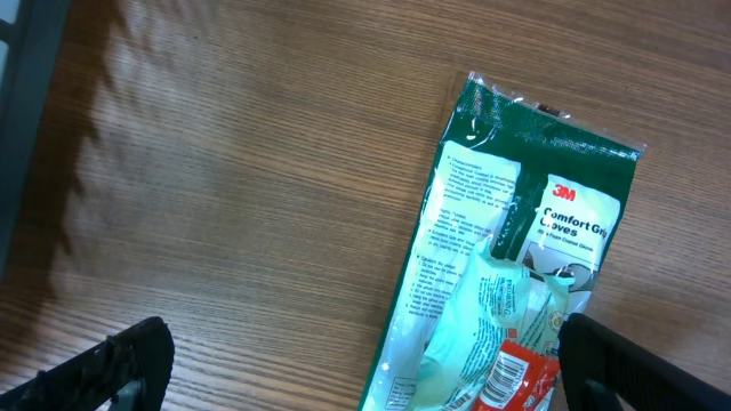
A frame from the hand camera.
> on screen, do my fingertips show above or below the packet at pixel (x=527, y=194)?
below
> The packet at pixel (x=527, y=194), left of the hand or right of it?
right
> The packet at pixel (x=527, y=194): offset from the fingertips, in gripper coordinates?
106 millimetres right, 27 millimetres down, 150 millimetres forward
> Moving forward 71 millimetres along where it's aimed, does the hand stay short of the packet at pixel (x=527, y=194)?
yes
